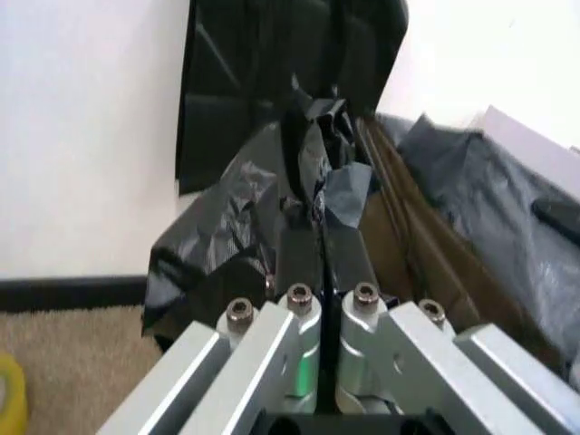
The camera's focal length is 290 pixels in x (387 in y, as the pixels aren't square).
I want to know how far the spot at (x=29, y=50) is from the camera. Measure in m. Roughly 0.322 m.
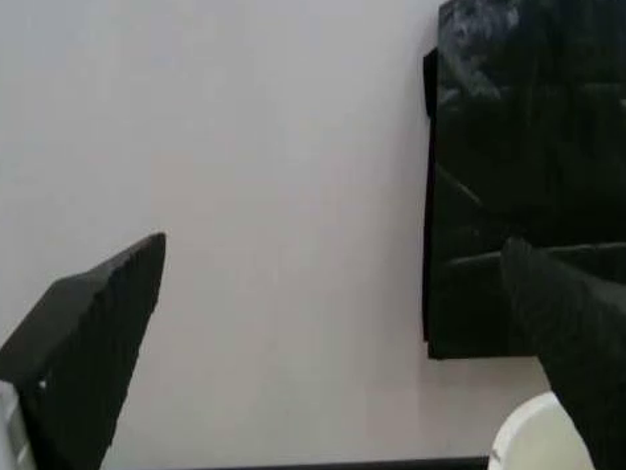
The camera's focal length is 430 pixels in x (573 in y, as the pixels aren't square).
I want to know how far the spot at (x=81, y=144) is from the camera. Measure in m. Roughly 0.499 m.
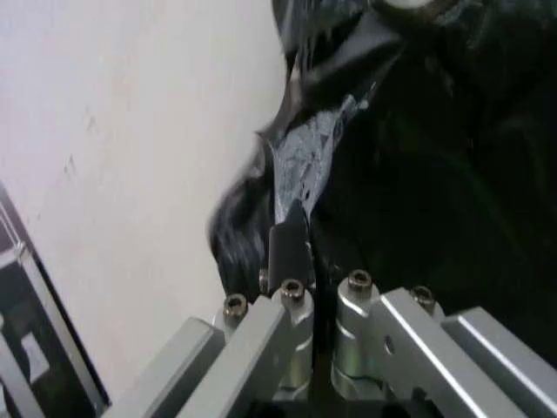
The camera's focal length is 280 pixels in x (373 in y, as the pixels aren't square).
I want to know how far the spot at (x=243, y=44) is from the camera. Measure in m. Roughly 0.242 m.
